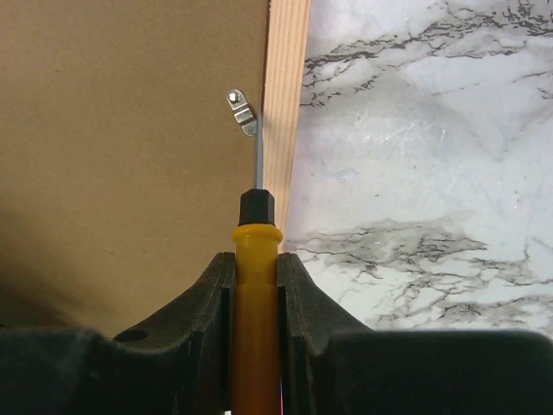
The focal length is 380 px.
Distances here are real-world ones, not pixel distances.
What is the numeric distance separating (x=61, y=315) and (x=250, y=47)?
0.211 meters

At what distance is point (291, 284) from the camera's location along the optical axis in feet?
0.345

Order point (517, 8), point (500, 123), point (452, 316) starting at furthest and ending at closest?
1. point (452, 316)
2. point (500, 123)
3. point (517, 8)

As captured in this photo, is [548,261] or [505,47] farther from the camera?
[548,261]

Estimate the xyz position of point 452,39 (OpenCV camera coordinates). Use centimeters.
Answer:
(7.7, -7.3, 16.6)

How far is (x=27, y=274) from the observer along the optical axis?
0.233 m

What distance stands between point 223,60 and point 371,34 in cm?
6.6

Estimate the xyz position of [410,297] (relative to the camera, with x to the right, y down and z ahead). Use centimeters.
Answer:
(8.5, 5.7, 24.2)

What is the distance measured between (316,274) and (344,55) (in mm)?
127

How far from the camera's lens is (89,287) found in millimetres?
235

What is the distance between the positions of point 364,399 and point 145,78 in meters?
0.171

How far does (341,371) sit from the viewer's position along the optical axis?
31mm

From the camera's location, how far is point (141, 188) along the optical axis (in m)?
0.198

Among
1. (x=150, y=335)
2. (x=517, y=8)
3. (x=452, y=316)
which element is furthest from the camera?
(x=452, y=316)

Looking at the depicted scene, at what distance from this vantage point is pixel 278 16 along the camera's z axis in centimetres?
15.4

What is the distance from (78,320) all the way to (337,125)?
0.209m

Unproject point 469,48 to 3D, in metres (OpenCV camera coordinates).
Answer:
(0.085, -0.070, 0.167)

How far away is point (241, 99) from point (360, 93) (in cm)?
5.6

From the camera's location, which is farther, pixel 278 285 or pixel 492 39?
pixel 492 39

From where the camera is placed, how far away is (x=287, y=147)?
18.2cm

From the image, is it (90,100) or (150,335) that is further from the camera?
(90,100)

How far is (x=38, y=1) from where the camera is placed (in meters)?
0.157

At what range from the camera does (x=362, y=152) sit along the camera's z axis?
0.637 ft
